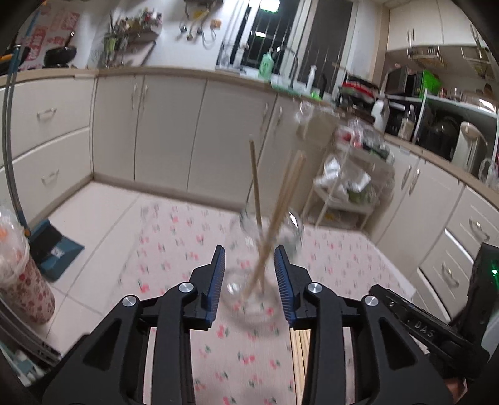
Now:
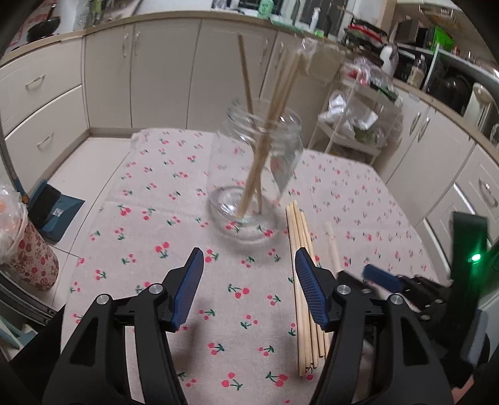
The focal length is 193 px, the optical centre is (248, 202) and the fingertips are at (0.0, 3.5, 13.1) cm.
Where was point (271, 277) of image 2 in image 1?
[272, 347]
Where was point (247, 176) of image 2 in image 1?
[253, 266]
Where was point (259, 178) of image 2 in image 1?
[263, 268]
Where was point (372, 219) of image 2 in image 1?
[363, 287]
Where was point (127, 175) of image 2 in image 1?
[142, 252]
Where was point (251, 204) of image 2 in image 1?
[256, 288]
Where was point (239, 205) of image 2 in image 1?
[246, 291]
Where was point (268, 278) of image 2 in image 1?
[270, 348]
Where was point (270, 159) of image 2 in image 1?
[273, 252]
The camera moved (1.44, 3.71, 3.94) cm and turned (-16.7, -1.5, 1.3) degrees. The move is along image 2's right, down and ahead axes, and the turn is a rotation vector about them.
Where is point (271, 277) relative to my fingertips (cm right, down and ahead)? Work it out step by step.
In image 1: (272, 347)
Lens distortion: too large to triangulate
Depth ≈ 17.3 cm
Right of the camera ≈ 2.2 cm
Down from the camera ≈ 7.2 cm
From the fingertips = (right, down, depth) - fingertips = (2.2, 7.2, 17.3) - (0.0, 3.5, 13.1) = (2.2, 3.7, 4.2) cm
Between the fingers? no
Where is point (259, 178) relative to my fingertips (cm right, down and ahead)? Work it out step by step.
In image 1: (263, 268)
Lens distortion: too large to triangulate
Depth ≈ 16.4 cm
Right of the camera = (x - centre x) * depth / focal length = (259 - 248) * 16.4 / 193 = 0.9 cm
Down from the camera = (y - centre y) * depth / focal length = (178 - 202) * 16.4 / 193 = -2.0 cm
From the fingertips = (right, down, depth) - fingertips = (0.9, -2.0, 16.4) - (0.0, 3.5, 13.1) = (0.9, -5.5, 3.3) cm
Between the fingers? no
